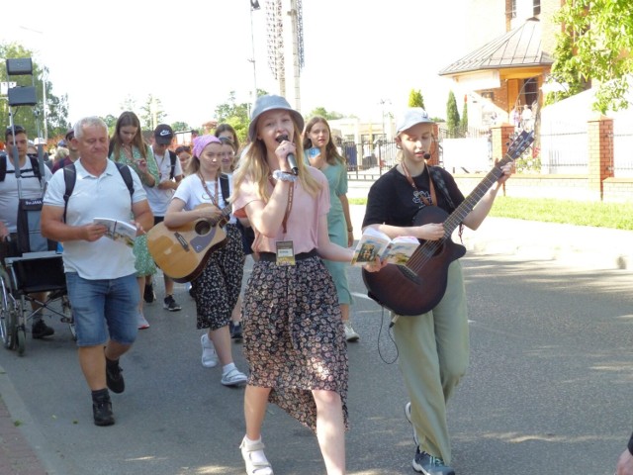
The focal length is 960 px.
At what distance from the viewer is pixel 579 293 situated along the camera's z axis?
10570mm

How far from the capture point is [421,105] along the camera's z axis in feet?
160

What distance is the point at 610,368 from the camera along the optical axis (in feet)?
23.4

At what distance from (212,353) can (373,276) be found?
3375 mm

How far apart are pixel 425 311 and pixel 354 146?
34557 millimetres

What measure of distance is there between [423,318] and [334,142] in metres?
3.76

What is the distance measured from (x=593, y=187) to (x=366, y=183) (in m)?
15.0

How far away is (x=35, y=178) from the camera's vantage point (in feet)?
31.2

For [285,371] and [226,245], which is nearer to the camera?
[285,371]

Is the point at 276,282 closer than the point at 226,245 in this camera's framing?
Yes

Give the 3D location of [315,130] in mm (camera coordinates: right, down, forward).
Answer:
(-12, -882, 7852)

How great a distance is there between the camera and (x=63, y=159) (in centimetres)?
1131

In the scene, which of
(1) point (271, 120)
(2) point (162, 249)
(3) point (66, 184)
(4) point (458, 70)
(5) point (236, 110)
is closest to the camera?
(1) point (271, 120)

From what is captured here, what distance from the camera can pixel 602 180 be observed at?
21.4m

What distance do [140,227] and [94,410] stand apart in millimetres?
1318

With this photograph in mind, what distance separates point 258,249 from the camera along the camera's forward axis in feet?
15.6

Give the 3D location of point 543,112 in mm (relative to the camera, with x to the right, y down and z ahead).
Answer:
(7386, -4071, 31078)

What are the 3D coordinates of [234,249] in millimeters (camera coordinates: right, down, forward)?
(-650, 99, 7613)

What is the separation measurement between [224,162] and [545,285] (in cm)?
504

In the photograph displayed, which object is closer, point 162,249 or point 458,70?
point 162,249

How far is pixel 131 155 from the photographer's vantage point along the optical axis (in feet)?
31.8

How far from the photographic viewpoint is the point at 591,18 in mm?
15312

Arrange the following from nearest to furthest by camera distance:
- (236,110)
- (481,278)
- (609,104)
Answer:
1. (481,278)
2. (609,104)
3. (236,110)
